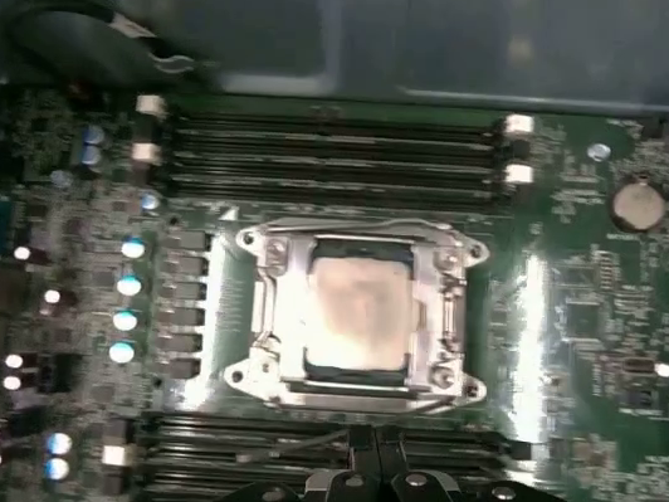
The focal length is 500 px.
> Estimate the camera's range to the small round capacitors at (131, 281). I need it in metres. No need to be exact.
It's about 0.20 metres away.
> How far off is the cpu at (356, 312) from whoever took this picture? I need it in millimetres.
Somewhere near 195 millimetres.
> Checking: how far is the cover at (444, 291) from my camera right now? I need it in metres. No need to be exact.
Somewhere near 0.20 metres.
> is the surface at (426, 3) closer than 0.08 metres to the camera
no
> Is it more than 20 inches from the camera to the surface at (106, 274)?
no
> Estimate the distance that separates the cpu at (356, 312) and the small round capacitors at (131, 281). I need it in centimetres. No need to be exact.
Approximately 9 centimetres.
